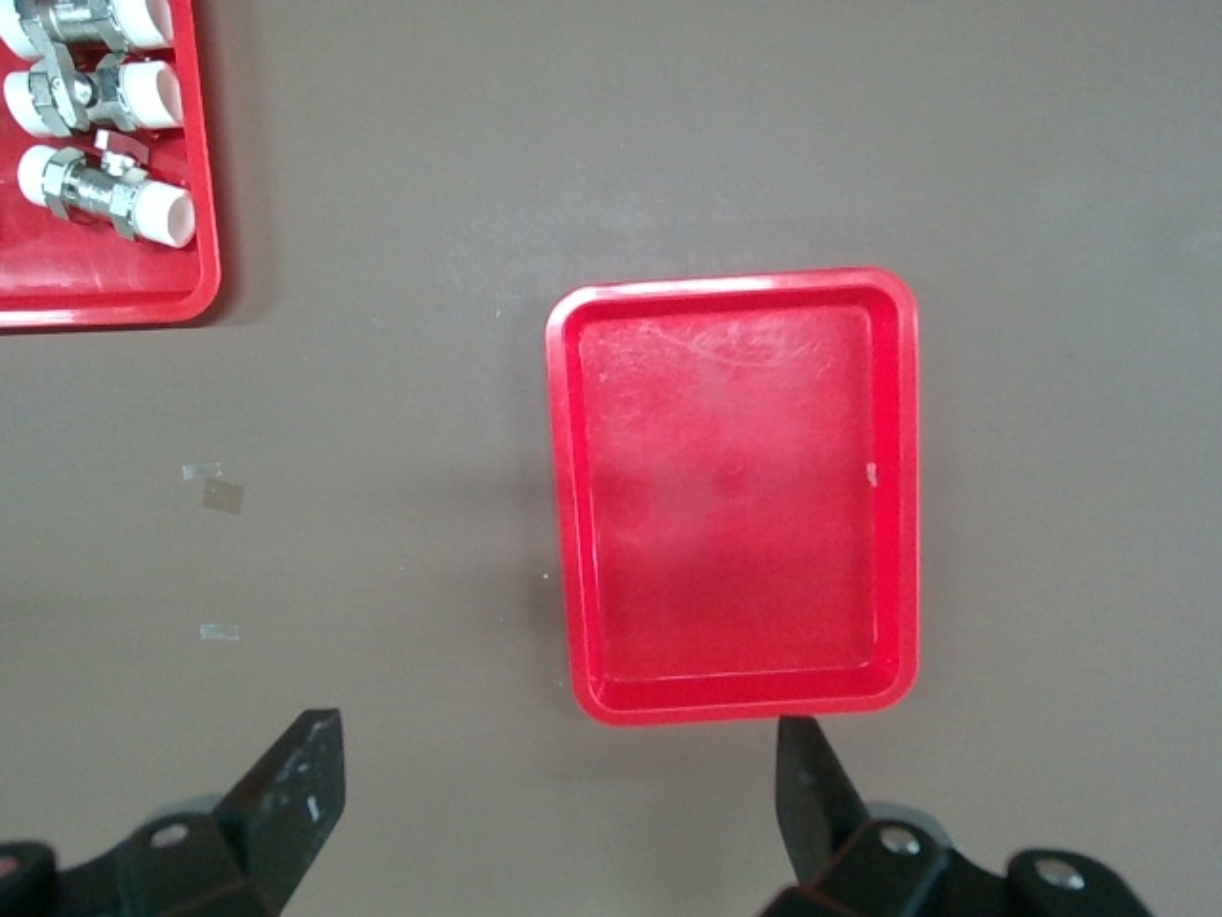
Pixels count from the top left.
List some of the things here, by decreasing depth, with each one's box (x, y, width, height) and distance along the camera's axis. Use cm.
1. red plastic tray: [546, 267, 372, 457]; 56.6 cm
2. red plastic tray: [0, 0, 221, 331]; 54.6 cm
3. metal ball valve: [17, 130, 178, 118]; 49.6 cm

